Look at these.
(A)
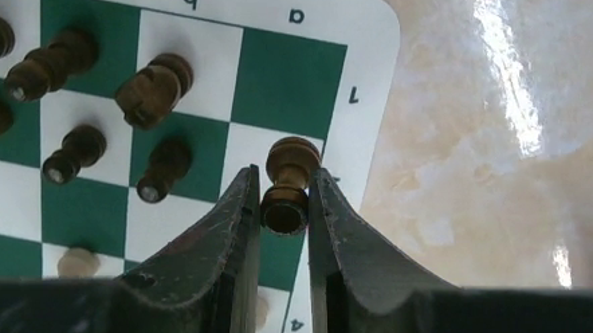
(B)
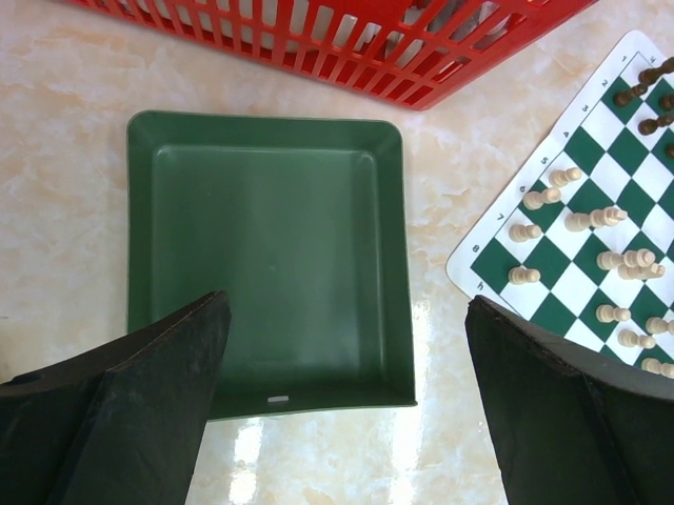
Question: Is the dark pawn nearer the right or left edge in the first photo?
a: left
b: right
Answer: a: left

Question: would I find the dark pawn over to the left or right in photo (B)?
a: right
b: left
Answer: a: right

